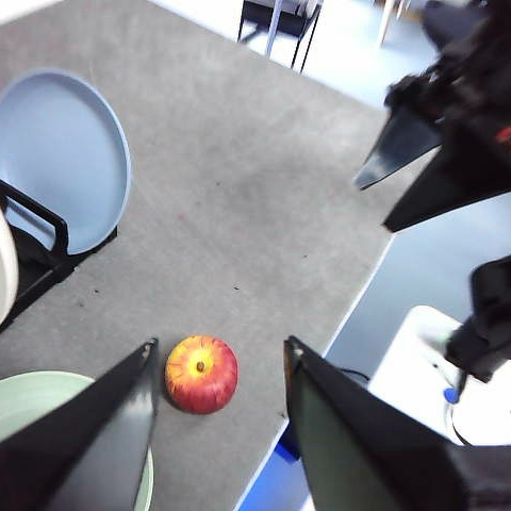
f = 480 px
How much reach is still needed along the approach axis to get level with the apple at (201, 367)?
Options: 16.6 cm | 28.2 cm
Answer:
28.2 cm
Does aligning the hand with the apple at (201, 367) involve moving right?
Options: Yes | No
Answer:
No
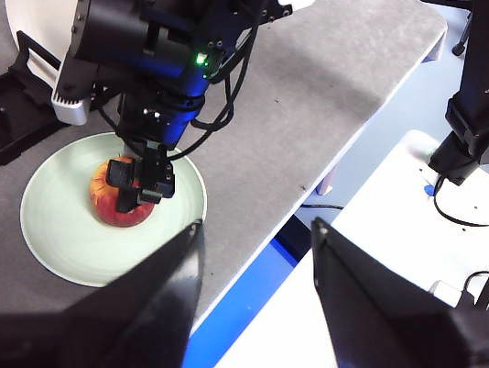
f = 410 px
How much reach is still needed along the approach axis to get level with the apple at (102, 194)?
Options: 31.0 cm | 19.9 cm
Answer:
31.0 cm
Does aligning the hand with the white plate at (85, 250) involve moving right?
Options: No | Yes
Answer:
No
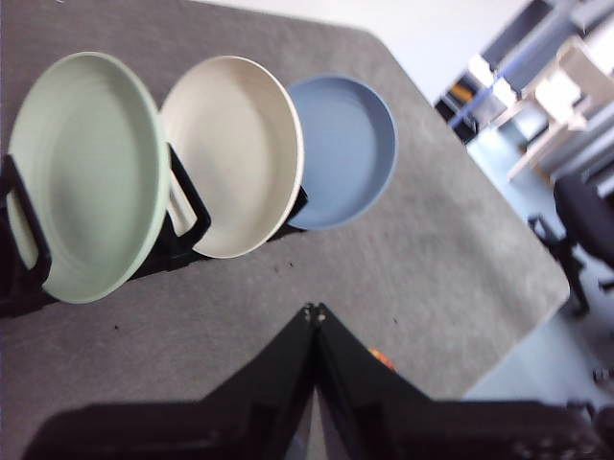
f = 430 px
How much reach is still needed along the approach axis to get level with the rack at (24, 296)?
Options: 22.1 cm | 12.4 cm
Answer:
22.1 cm
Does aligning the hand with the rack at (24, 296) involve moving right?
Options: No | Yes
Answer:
No
